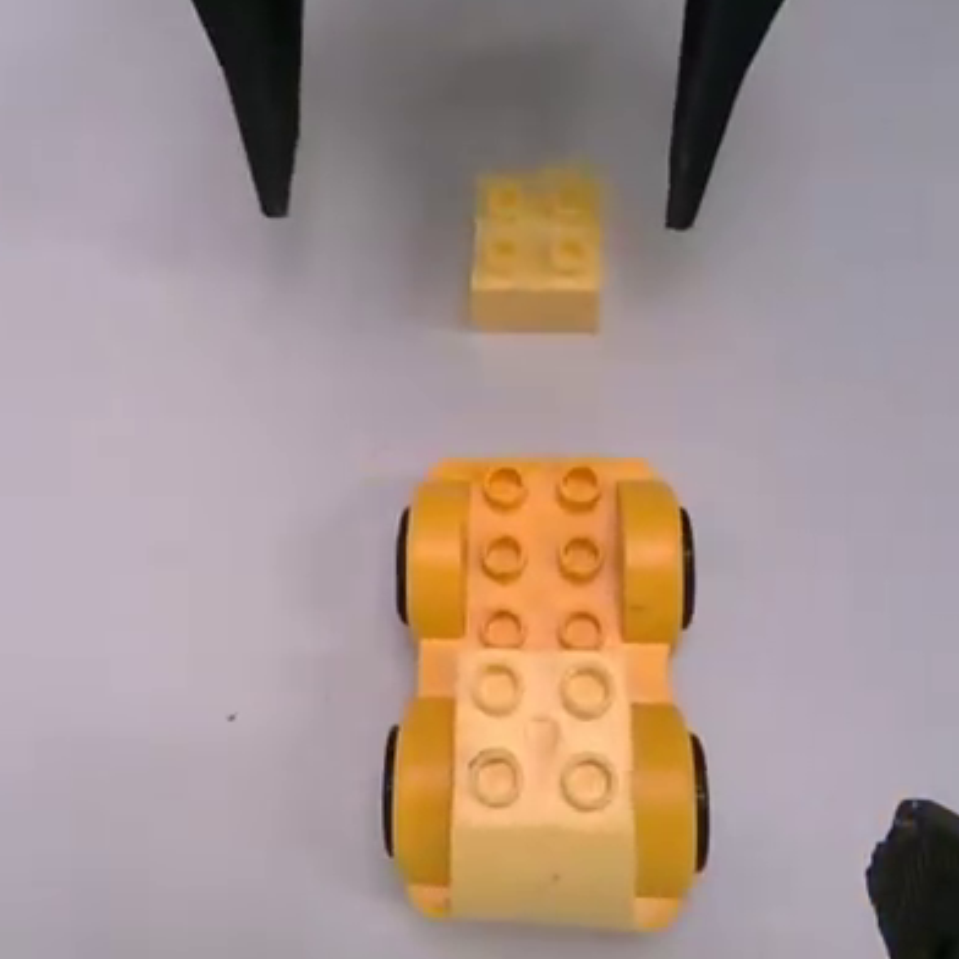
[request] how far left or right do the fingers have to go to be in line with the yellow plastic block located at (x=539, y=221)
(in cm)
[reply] right: 3.3
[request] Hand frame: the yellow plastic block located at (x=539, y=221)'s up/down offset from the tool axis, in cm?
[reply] up: 3.2
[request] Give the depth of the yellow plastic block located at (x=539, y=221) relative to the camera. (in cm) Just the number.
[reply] 23.5
